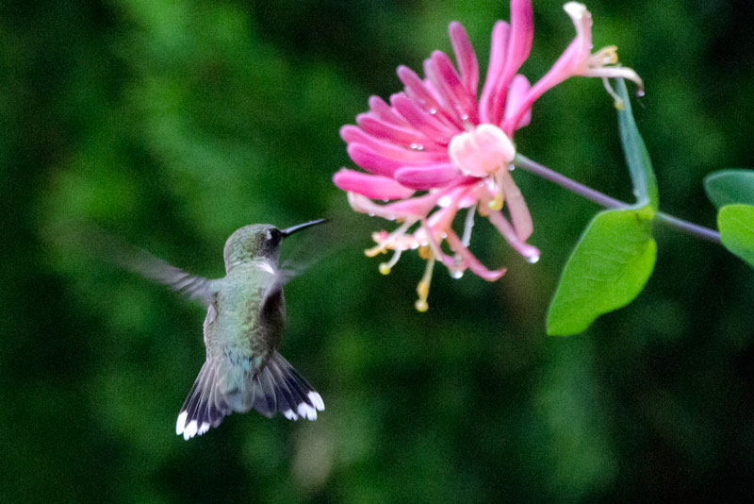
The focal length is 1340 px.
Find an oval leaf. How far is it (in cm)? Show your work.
Pixel: (636, 153)
Edges: (617, 79), (655, 210)
Apparent size = √((655 - 617)² + (210 - 79)²) = 136 px
Real size ≈ 3.8 cm
Distance = focal length · real size / apparent size = 1340 · 3.8 / 136 = 37.4 cm
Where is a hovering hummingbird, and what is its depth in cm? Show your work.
Pixel: (238, 332)
Edges: (227, 240), (250, 408)
Apparent size = √((250 - 227)² + (408 - 240)²) = 170 px
Real size ≈ 5.8 cm
Distance = focal length · real size / apparent size = 1340 · 5.8 / 170 = 45.7 cm
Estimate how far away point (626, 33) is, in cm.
60.3
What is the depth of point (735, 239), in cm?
35.9
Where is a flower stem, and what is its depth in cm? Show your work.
Pixel: (609, 199)
Edges: (515, 161), (720, 243)
Apparent size = √((720 - 515)² + (243 - 161)²) = 221 px
Real size ≈ 6.0 cm
Distance = focal length · real size / apparent size = 1340 · 6.0 / 221 = 36.4 cm
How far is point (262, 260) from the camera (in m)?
0.462
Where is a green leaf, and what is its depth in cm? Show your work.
Pixel: (603, 270)
Edges: (555, 334), (649, 207)
Apparent size = √((649 - 555)² + (334 - 207)²) = 158 px
Real size ≈ 4.4 cm
Distance = focal length · real size / apparent size = 1340 · 4.4 / 158 = 37.3 cm
